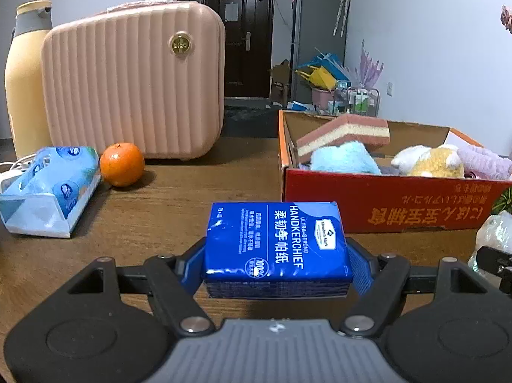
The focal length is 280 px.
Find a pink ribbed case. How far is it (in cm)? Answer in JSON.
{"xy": [133, 81], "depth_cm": 34.0}
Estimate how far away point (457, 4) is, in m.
0.91
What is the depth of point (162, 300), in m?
0.07
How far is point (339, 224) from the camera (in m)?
0.14
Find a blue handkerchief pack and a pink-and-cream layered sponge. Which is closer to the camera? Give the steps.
Blue handkerchief pack: pixel (275, 242), depth ≈ 13.5 cm
Pink-and-cream layered sponge: pixel (343, 133), depth ≈ 28.4 cm
Depths: 13.5 < 28.4
Closer to the camera: blue handkerchief pack
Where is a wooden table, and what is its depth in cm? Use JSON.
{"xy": [167, 223], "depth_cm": 27.7}
